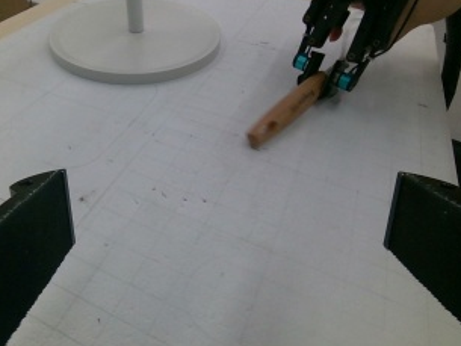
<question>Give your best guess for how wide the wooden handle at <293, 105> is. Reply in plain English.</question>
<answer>Close to 0.9 in.</answer>
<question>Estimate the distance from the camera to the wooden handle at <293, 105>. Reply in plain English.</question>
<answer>It's 11.9 in away.</answer>
